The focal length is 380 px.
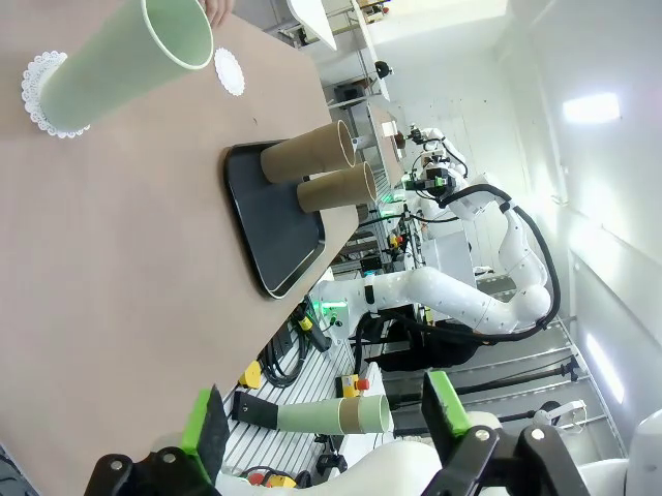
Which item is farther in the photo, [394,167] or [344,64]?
[344,64]

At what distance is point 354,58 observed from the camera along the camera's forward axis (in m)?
3.822

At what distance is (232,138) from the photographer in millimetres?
581

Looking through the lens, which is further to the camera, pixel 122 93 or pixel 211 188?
pixel 211 188

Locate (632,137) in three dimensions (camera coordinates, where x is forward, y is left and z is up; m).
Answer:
(2.199, -2.428, 0.909)

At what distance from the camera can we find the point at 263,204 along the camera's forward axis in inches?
25.21

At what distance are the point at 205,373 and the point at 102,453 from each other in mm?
176

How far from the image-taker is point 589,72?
8.310 ft

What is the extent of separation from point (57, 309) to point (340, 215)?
86.9 centimetres

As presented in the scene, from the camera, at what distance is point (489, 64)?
14.449 ft

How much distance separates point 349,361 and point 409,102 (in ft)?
14.889

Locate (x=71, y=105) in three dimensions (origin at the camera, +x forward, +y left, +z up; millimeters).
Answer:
(247, 218, 123)

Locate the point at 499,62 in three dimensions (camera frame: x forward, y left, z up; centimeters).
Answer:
(435.4, -233.5, 260.4)

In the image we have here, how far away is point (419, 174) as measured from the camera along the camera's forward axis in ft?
3.679

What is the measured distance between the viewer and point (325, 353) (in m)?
1.148

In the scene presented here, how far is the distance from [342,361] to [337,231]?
50.3 cm

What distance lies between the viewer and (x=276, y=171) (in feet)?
2.143

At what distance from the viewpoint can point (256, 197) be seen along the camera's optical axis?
619 mm

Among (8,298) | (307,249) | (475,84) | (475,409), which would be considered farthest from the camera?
(475,84)

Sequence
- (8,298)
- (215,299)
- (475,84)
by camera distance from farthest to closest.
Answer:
(475,84) → (215,299) → (8,298)

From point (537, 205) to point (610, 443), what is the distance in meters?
3.397

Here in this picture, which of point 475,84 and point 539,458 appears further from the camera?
point 475,84

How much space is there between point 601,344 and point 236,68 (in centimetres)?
439.9
